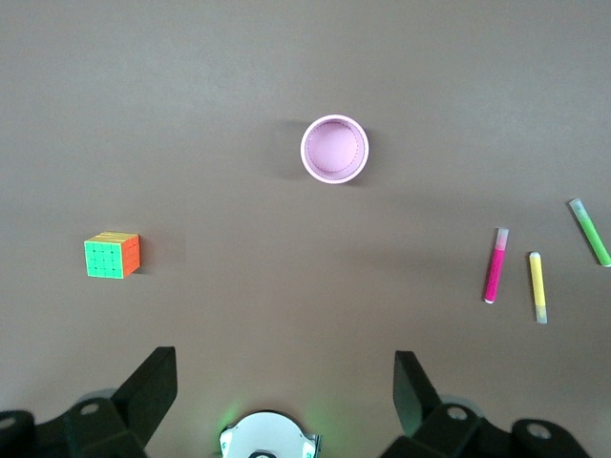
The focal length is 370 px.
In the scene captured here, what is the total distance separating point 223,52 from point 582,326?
0.757m

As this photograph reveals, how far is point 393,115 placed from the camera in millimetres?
567

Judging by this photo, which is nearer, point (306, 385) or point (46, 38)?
point (46, 38)

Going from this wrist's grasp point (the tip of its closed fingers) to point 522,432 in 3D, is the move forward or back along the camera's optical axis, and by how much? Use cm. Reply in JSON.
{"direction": "back", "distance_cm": 6.9}

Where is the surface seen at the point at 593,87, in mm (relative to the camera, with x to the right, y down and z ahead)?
(424, -217, 546)

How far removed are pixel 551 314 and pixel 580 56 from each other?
1.361 feet

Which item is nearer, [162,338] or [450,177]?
[450,177]

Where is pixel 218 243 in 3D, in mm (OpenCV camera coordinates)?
(-153, 18, 630)

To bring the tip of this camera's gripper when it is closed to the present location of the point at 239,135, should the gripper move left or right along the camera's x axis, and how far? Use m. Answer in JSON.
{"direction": "left", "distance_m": 0.098}

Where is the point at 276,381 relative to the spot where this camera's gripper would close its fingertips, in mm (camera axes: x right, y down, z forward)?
(-50, 217, 532)

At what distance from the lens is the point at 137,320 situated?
26.50 inches

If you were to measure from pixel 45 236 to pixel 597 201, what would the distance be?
0.924 m

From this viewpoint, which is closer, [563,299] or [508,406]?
[563,299]

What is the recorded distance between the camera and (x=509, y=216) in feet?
1.973

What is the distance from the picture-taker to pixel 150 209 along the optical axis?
2.030ft

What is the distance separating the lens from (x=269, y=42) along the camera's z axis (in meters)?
0.546

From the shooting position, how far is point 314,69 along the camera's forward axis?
553 millimetres

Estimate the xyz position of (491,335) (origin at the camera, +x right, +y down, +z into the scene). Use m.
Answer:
(0.327, 0.183, 0.657)

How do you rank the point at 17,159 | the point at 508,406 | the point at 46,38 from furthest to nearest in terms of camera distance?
the point at 508,406, the point at 17,159, the point at 46,38

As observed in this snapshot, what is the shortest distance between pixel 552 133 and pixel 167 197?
619 millimetres

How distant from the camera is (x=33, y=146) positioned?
0.598 metres

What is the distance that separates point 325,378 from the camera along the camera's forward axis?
691 millimetres

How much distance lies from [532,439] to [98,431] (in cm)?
11.3

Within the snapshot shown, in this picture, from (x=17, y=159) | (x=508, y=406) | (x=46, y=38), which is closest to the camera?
(x=46, y=38)

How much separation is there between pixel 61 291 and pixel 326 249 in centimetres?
48.4

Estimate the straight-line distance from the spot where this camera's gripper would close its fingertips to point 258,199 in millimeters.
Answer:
465

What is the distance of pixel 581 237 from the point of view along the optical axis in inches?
23.87
